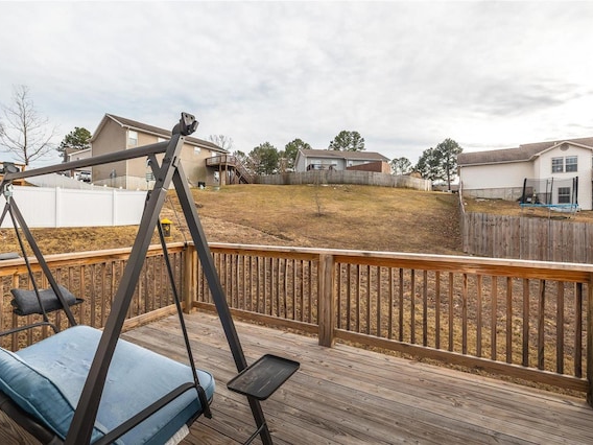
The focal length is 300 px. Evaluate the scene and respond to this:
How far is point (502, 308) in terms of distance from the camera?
5.14 meters

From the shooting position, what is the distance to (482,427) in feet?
6.18

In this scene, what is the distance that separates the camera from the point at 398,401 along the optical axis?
6.96ft

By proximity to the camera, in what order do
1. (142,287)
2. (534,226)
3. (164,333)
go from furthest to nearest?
(534,226), (142,287), (164,333)

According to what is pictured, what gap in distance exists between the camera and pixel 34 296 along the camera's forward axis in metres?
2.09

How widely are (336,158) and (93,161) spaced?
28324 millimetres

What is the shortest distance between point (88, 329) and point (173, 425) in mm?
1200

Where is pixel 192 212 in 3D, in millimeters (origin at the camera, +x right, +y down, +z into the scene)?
(-457, -44, 1304)

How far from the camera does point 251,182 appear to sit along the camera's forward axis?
2371cm

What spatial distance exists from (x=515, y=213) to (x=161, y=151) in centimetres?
1617

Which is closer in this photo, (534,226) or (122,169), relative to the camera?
(534,226)

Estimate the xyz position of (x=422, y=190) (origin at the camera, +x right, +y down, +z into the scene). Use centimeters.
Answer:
(954, -244, 2353)

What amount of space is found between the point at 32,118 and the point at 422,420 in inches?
416

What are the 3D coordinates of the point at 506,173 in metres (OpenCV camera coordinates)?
(12.98, -3.01, 19.31)

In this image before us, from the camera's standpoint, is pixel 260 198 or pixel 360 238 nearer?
pixel 360 238

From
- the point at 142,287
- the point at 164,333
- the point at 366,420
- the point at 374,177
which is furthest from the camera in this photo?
the point at 374,177

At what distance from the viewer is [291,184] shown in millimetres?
21658

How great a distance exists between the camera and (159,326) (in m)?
3.36

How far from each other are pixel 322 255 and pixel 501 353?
2710 millimetres

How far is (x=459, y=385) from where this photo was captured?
7.68 ft

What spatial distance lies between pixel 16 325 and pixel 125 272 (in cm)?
240

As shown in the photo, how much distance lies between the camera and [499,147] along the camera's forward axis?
68.1 ft
